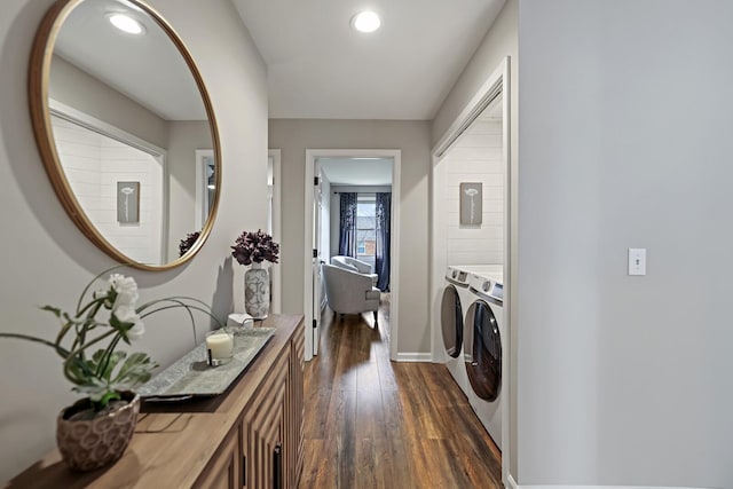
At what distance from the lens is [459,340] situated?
2.75m

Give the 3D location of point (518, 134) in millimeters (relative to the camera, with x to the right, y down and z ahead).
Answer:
(718, -520, 1557)

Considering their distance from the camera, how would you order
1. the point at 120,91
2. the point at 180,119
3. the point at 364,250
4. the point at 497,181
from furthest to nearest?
the point at 364,250, the point at 497,181, the point at 180,119, the point at 120,91

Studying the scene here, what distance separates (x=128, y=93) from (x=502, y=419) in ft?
6.95

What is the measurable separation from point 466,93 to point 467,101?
8 cm

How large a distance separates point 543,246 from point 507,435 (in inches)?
37.7

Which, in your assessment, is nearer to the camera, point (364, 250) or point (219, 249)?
point (219, 249)

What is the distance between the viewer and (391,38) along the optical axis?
6.62 ft

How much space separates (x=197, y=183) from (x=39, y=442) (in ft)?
2.91

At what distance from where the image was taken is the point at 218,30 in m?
1.53

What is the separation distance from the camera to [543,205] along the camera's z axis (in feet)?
5.11

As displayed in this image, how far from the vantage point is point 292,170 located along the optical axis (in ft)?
11.0

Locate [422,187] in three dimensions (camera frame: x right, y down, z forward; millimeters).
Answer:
(570, -588, 3379)

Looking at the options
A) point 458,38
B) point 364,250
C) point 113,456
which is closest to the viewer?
point 113,456

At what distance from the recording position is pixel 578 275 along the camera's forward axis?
156cm

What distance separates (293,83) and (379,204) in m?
5.12

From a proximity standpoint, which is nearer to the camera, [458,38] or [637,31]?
[637,31]

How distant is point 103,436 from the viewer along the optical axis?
0.58m

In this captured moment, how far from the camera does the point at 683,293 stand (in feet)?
5.14

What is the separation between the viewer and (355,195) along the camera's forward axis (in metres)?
7.63

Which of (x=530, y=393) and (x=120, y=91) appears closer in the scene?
(x=120, y=91)

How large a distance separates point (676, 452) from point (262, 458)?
189 cm

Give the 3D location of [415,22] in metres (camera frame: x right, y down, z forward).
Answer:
(0.28, -1.26, 1.86)
